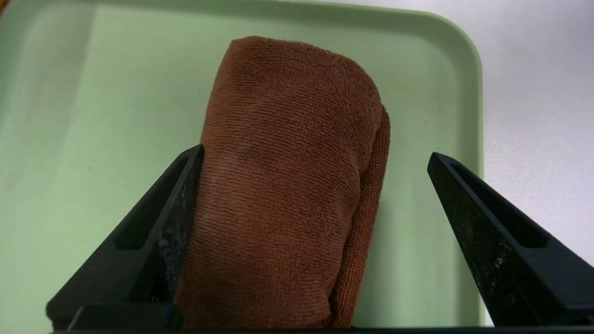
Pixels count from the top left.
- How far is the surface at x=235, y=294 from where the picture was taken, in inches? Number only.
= 3.7
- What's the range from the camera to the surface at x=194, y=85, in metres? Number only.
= 0.173
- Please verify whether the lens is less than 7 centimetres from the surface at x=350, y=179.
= nope
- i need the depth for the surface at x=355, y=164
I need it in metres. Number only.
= 0.117
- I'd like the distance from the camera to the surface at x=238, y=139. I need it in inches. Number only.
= 4.1
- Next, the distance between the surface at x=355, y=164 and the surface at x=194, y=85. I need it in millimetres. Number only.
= 110
